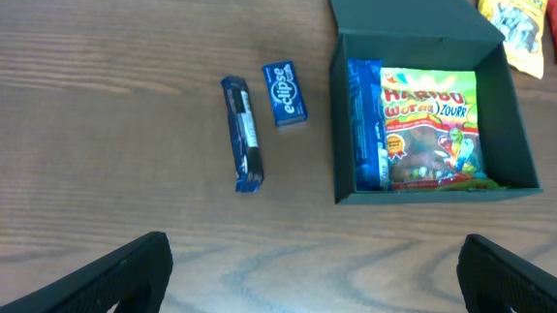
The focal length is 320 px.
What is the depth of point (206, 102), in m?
0.390
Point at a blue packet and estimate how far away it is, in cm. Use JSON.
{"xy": [365, 124], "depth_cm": 35.5}
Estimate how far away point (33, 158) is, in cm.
34.7
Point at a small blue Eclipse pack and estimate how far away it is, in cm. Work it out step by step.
Pixel: (285, 93)
Edge pixels: (278, 62), (292, 123)
Size in pixels = √((292 − 278)² + (123 − 62)²) = 63 px
Physical size ≈ 8.0 cm
Distance from the camera = focal length × physical size ÷ size in pixels = 320 × 8.0 ÷ 63 = 40.6 cm
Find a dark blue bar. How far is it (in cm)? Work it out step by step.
Pixel: (243, 134)
Edge pixels: (235, 76), (251, 192)
Size in pixels = √((251 − 235)² + (192 − 76)²) = 117 px
Physical size ≈ 14.1 cm
Distance from the camera = focal length × physical size ÷ size in pixels = 320 × 14.1 ÷ 117 = 38.6 cm
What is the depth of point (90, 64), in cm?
39.0
